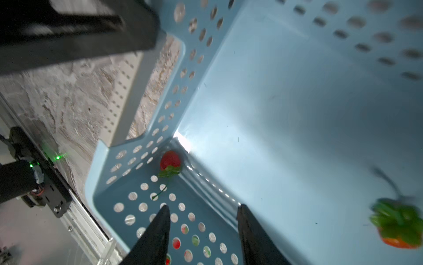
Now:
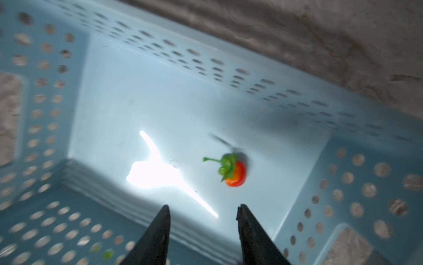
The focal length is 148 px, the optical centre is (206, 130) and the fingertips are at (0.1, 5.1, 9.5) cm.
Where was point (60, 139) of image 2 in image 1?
[175, 117]
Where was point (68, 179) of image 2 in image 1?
[164, 155]
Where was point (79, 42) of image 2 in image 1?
[233, 9]
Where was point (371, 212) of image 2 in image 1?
out of view
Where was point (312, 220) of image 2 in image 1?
out of view
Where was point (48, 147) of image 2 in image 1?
[166, 123]
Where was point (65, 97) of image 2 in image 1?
[197, 73]
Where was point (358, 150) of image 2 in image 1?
out of view
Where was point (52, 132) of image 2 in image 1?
[174, 109]
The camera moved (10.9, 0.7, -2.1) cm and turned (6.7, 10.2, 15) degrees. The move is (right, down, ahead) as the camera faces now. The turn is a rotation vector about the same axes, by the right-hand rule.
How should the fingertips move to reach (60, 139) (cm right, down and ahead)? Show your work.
Same point in image 1: (175, 117)
Lens distortion: small
Without the rotation = (175, 117) rotated by (-6.7, -10.2, -15) degrees = (146, 146)
Disparity in x = 146 − 60 = 86 px
Pixels from centre = 146 − 206 = -60 px
Depth = (focal length × move right − pixels from centre × move ahead) ÷ disparity = (148 × 10.9 − (-60) × (-2.1)) ÷ 86 = (1613.2 − 126) ÷ 86 = 1487.2 ÷ 86 = 17.3 cm
Right of the camera = (x − centre x) × depth ÷ focal length = (60 − 206) × 17.3 ÷ 148 = -17.1 cm
Down from the camera = (y − centre y) × depth ÷ focal length = (139 − 130) × 17.3 ÷ 148 = 1.1 cm
Offset = (right, down, depth) − fingertips = (-17.1, 1.1, 17.3) − (0.1, 5.1, 9.5) = (-17.2, -4.0, 7.8) cm
Is that point where the fingertips would close? no
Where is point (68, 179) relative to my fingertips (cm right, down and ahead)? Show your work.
Same point in image 1: (164, 155)
Lens distortion: small
Without the rotation = (164, 155) rotated by (-6.7, -10.2, -15) degrees = (143, 190)
Disparity in x = 143 − 68 = 75 px
Pixels from centre = 143 − 206 = -63 px
Depth = (focal length × move right − pixels from centre × move ahead) ÷ disparity = (148 × 10.9 − (-63) × (-2.1)) ÷ 75 = (1613.2 − 132.3) ÷ 75 = 1480.9 ÷ 75 = 19.7 cm
Right of the camera ≈ -18.4 cm
Down from the camera ≈ 6.1 cm
Offset = (right, down, depth) − fingertips = (-18.4, 6.1, 19.7) − (0.1, 5.1, 9.5) = (-18.5, 1.0, 10.2) cm
Is that point where the fingertips would close? no
